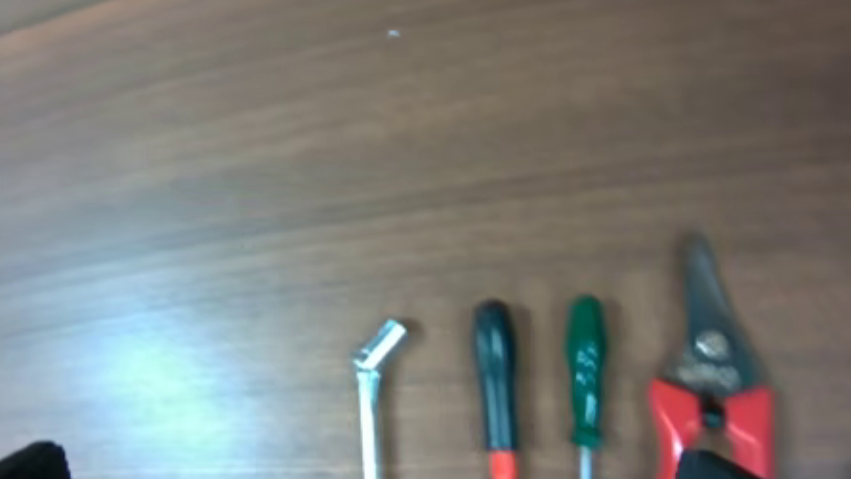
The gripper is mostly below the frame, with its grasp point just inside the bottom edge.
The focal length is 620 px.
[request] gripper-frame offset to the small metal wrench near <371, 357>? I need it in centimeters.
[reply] left: 0.2 centimeters, down: 12.4 centimeters, forward: 21.3 centimeters
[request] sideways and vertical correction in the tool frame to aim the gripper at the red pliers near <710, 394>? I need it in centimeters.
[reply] right: 15.6 centimeters, down: 10.9 centimeters
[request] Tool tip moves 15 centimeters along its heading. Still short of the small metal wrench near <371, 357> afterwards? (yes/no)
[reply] yes
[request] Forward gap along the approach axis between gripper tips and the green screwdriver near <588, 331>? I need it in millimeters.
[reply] around 190 millimeters
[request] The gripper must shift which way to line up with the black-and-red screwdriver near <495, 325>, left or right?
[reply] right
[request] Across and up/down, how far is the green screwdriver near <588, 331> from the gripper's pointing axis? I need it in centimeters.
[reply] right: 10.5 centimeters, down: 9.2 centimeters
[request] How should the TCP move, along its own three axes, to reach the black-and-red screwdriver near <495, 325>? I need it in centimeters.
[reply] right: 6.2 centimeters, down: 9.6 centimeters, forward: 20.2 centimeters
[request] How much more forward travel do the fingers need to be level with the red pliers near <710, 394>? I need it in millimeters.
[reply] around 162 millimeters
